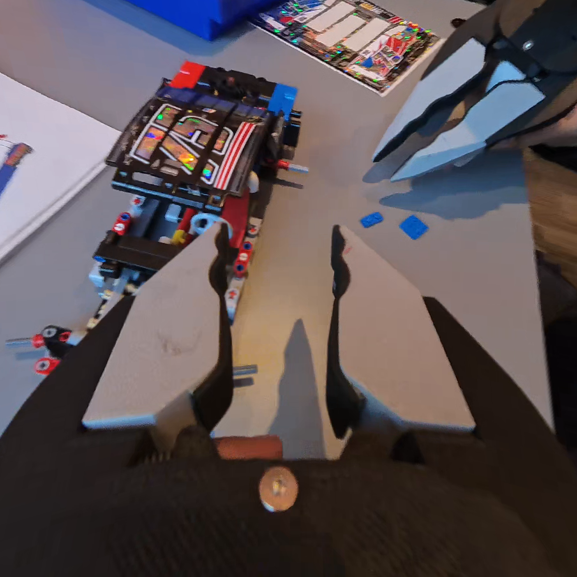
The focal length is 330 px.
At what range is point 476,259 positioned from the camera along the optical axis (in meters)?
0.25

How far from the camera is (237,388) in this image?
0.20 meters

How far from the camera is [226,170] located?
0.556ft

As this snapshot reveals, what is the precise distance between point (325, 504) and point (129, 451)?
34 mm

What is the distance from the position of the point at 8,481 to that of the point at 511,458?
0.08 meters

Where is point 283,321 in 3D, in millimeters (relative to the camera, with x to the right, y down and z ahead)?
(-3, 20, 215)

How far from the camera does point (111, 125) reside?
26.0cm

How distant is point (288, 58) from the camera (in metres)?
0.33

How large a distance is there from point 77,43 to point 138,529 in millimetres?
410

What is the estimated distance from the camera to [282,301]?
22.0 cm

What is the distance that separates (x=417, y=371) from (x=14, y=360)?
0.695 ft

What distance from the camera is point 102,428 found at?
0.209 feet

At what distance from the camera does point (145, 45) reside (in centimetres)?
30.7

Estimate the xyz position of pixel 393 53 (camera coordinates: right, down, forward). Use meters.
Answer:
(0.120, -0.270, 0.356)

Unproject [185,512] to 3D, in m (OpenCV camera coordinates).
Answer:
(-0.015, 0.032, 0.050)

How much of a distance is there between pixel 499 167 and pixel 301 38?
0.25 metres

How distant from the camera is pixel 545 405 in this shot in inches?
8.42
